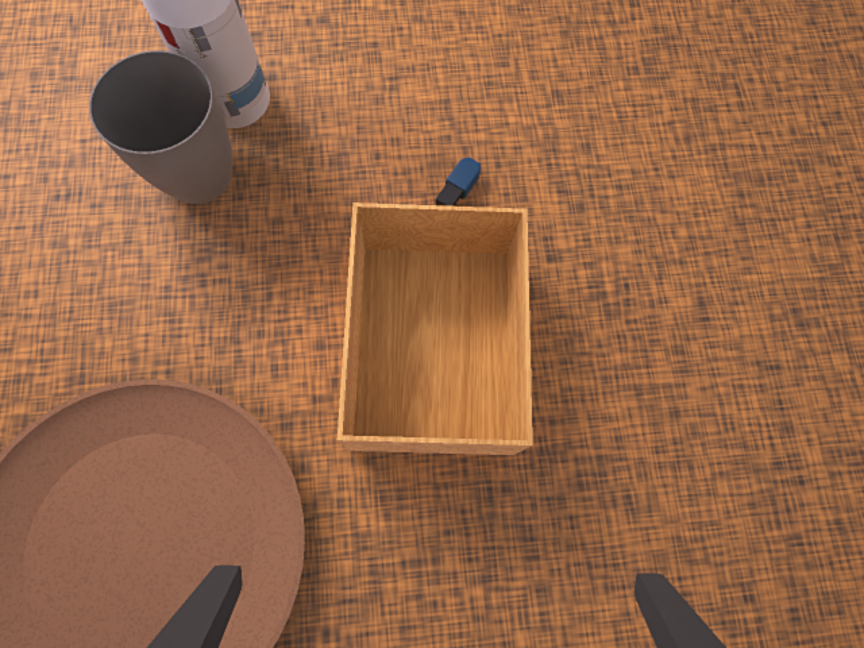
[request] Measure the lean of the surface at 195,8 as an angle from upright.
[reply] 1°
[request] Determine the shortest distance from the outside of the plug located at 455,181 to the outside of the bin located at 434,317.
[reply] 2.8 cm
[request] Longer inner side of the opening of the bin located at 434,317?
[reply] 14.2 cm
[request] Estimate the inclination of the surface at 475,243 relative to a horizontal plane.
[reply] 90°
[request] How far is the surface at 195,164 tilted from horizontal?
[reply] 87°
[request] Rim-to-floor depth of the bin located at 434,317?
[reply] 6.7 cm
